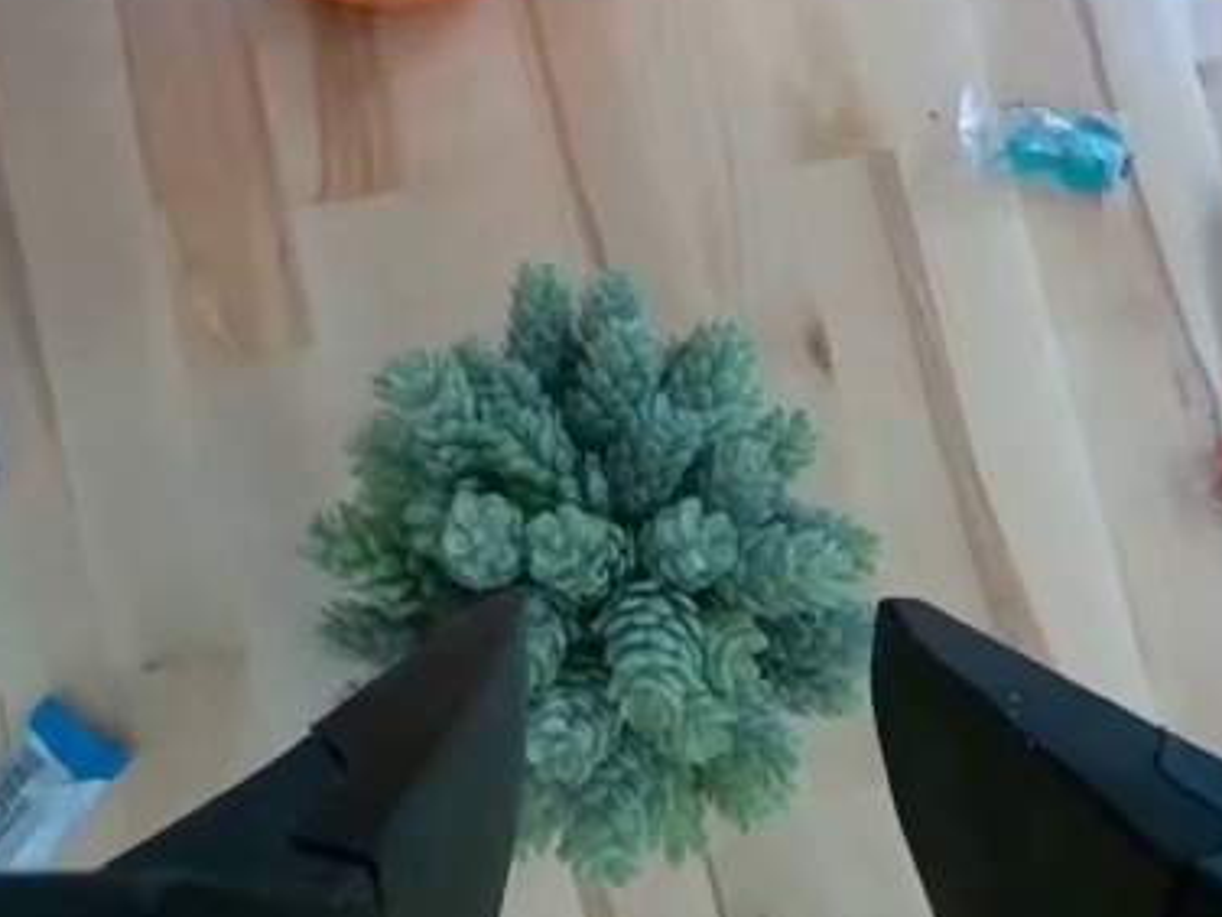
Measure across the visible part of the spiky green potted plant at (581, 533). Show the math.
Physical size: about 13.1 cm
Edge pixels: (413, 355), (798, 765)
Size in pixels = sqrt((798 - 413)^2 + (765 - 355)^2) = 562 px
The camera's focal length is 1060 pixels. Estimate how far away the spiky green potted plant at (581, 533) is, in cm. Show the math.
Distance from the camera = focal length * physical size / size in pixels = 1060 * 13.1 / 562 = 24.7 cm
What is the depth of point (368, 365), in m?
0.36
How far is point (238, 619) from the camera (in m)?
0.35
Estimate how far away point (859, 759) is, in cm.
37.0
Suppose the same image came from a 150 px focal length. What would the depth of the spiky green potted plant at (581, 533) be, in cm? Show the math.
Distance from the camera = focal length * physical size / size in pixels = 150 * 13.1 / 562 = 3.5 cm
